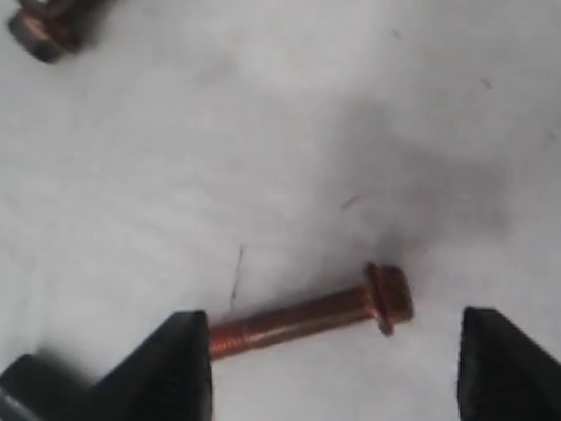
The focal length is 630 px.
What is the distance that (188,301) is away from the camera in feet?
0.61

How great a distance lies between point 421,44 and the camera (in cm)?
16.8

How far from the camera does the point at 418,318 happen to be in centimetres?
18.0

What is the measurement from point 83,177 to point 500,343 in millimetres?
128

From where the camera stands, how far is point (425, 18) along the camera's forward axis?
16.7 centimetres

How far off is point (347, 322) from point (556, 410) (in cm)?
9.9

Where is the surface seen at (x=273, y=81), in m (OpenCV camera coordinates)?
(-0.002, -0.036, 0.174)

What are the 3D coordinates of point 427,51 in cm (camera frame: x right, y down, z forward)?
(4.0, -4.3, 16.8)

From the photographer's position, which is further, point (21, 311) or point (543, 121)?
point (21, 311)

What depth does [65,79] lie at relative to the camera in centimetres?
18.0

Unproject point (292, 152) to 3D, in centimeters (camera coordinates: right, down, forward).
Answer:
(0.3, -1.6, 17.6)

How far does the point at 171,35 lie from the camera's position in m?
0.17

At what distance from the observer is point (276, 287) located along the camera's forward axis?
0.600ft

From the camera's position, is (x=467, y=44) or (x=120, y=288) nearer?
(x=467, y=44)

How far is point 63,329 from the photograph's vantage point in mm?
191

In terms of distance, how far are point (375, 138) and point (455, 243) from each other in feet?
0.12

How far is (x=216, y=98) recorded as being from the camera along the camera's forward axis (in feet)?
0.58

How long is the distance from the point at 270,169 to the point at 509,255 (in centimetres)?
7.2

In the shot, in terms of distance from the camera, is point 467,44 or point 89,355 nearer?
point 467,44

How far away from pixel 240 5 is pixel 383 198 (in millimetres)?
66

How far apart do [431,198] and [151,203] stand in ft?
0.26
